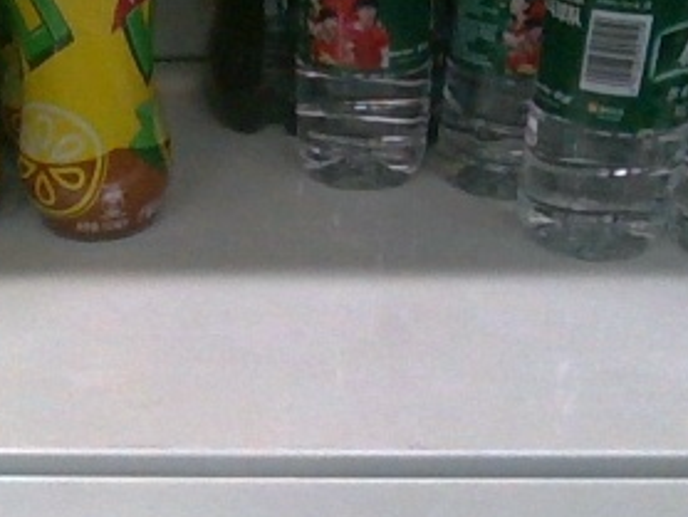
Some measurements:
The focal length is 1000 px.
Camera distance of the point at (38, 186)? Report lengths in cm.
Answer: 42
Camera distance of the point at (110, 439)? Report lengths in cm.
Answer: 32
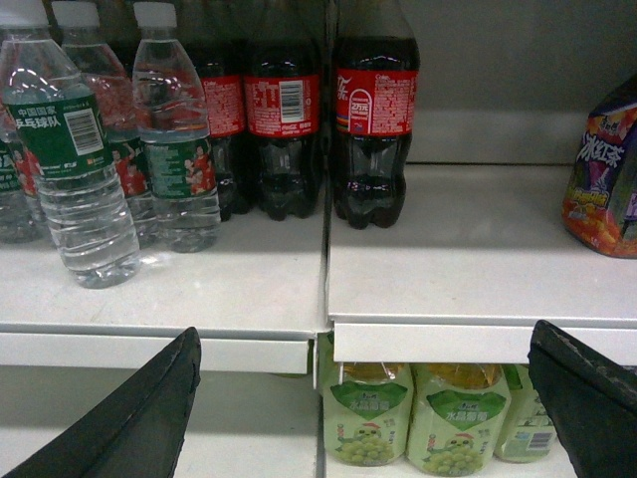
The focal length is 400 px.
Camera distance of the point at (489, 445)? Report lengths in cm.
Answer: 41
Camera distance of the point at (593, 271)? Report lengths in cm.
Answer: 37
